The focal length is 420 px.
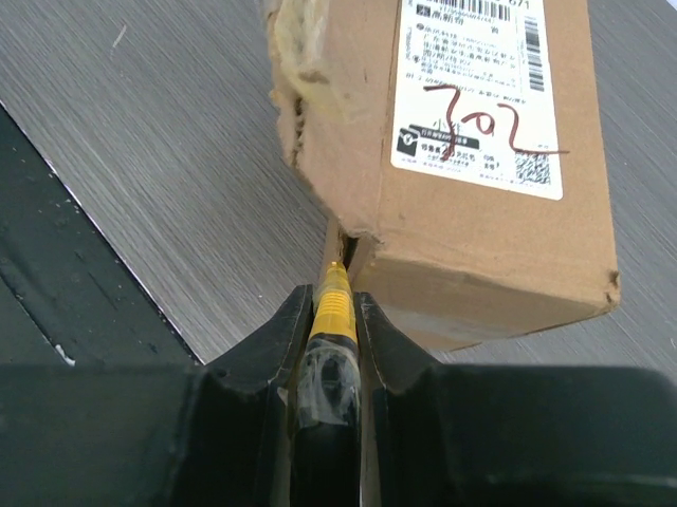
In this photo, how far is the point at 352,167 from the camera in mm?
159

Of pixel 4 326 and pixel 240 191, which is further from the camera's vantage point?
pixel 240 191

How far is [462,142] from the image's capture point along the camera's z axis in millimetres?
172

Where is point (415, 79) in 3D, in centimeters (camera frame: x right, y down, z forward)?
(3.3, -7.5, 17.9)

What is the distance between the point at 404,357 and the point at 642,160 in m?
0.477

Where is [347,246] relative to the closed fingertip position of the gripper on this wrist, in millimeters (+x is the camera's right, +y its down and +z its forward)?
(6, -21, 21)

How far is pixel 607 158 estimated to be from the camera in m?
0.428

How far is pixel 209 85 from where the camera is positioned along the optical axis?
33.7cm

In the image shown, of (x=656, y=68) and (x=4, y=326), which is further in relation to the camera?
(x=656, y=68)

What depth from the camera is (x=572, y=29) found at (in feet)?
0.695

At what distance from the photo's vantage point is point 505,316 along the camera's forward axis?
0.186m

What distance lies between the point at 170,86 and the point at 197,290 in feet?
0.555

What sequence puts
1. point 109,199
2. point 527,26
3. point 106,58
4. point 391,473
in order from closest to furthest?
point 391,473 < point 527,26 < point 109,199 < point 106,58

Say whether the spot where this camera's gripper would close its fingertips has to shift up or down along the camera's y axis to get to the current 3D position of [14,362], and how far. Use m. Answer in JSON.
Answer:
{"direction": "down", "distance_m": 0.048}

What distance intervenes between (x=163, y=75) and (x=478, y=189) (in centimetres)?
28.2

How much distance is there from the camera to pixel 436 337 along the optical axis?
25.0 cm

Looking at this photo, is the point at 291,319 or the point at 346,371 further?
the point at 291,319

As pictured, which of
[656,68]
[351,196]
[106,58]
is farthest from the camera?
[656,68]

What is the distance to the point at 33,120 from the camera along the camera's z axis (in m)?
0.294

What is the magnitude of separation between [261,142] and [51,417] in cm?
32.1

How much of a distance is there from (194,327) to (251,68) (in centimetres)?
22.2

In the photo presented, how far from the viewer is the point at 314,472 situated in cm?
7.5

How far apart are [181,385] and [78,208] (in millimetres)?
304

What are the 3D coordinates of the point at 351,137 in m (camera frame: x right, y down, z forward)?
(0.005, -0.045, 0.163)

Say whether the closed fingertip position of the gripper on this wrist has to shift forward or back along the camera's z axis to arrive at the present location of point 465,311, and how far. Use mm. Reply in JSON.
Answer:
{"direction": "forward", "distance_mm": 42}

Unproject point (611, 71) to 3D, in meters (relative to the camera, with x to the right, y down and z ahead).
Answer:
(0.308, -0.206, 0.464)

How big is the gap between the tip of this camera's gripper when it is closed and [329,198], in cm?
3.9
